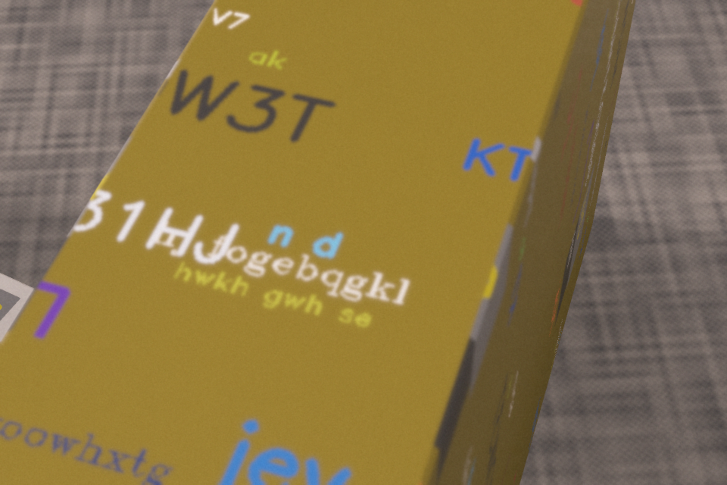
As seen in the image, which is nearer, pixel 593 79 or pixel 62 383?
pixel 62 383

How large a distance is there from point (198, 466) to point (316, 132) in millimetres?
59

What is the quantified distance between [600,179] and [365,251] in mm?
250

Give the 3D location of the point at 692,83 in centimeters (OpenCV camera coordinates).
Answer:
(12.3, -5.9, 49.1)

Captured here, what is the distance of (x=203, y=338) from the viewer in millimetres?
172

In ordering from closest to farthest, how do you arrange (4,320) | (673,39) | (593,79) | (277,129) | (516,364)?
(277,129), (516,364), (593,79), (4,320), (673,39)

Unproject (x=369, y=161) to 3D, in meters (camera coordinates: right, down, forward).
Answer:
(0.001, -0.012, 0.193)

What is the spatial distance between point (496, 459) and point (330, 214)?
0.311 feet

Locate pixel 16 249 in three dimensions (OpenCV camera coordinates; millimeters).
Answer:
(-115, 2, 438)

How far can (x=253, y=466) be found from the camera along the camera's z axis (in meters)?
0.160

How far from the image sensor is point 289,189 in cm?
19.0

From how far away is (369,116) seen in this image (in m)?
0.200

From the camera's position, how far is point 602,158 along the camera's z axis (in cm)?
40.1

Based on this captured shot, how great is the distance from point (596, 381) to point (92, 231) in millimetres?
248

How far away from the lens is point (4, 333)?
38.0 centimetres

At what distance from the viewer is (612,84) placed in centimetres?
35.6

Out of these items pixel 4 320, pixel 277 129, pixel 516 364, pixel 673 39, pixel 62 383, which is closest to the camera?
pixel 62 383

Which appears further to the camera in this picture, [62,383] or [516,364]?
[516,364]

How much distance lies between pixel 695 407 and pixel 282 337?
0.253 metres

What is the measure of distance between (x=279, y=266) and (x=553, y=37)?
6.4cm

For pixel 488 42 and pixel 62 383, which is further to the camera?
pixel 488 42

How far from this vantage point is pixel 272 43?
0.692ft

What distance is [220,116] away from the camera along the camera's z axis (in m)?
0.200
